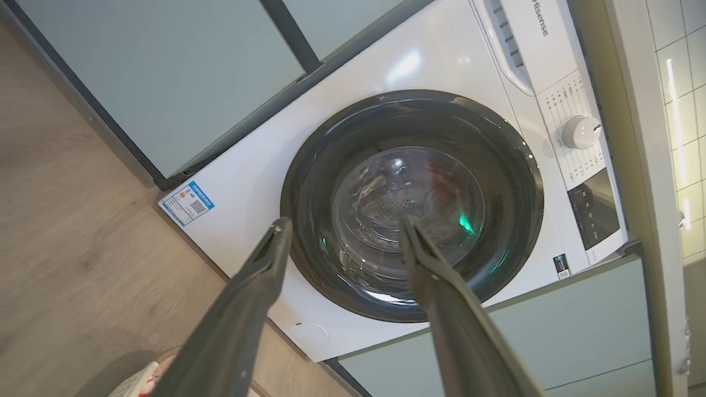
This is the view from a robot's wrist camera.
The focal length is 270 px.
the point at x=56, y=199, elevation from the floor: 0 millimeters
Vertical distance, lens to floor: 574 millimeters
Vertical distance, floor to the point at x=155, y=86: 223 millimeters
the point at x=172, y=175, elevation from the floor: 108 millimeters
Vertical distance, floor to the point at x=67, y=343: 0 millimeters
